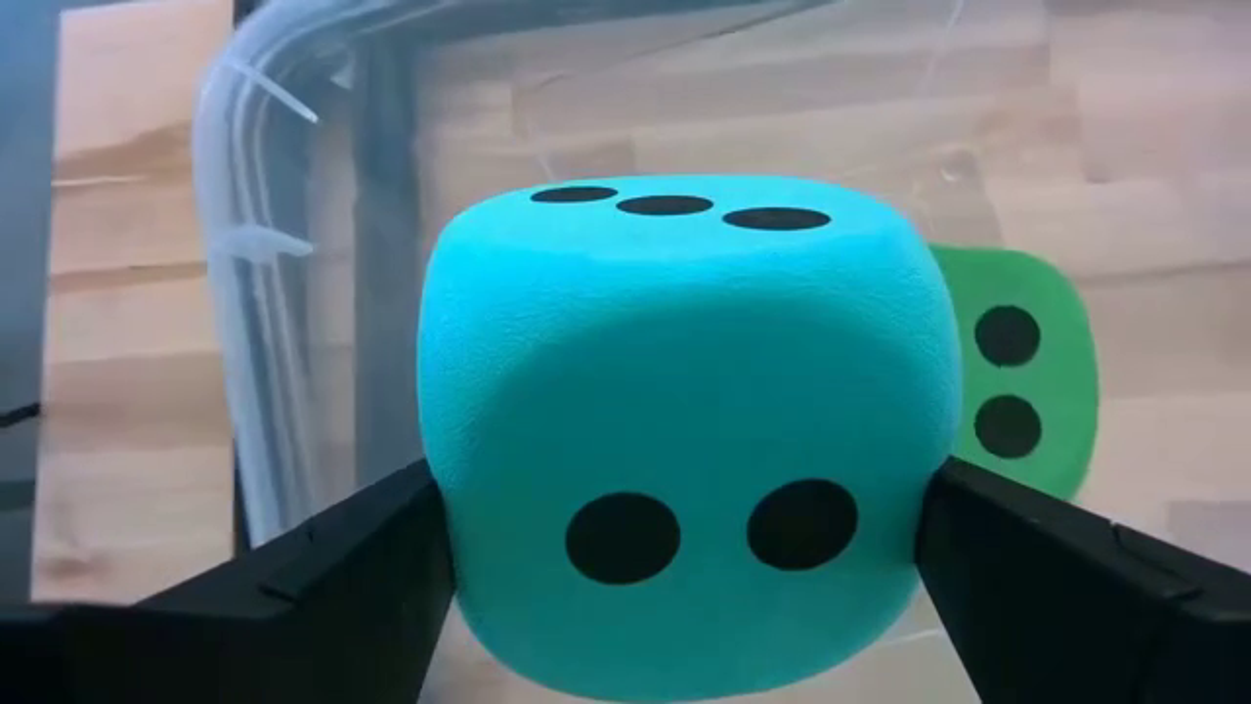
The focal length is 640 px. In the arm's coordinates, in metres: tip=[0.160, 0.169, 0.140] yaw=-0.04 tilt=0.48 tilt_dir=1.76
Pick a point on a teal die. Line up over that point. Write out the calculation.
Teal die: pixel (685, 431)
Going straight down, the gripper lands at: (689, 467)
Error right in the picture ≈ 0.001 m
Error up in the picture ≈ 0.006 m
Picture right, in the arm's axes = (cos(yaw), sin(yaw)) = (cos(-0.04), sin(-0.04)) = (0.999, -0.040)
Picture up, in the arm's axes = (-sin(yaw), cos(yaw)) = (0.040, 0.999)
Move = error right × picture right + error up × picture up = 0.001 × (0.999, -0.040) + 0.006 × (0.040, 0.999) = (0.001, 0.006) m
Target = tip + move = (0.160, 0.169) + (0.001, 0.006) = (0.161, 0.175) m
Distance to move = √(0.001² + 0.006²) = 0.006 m
Already lined up (within 0.02 m)? 0.006 < 0.02, so yes
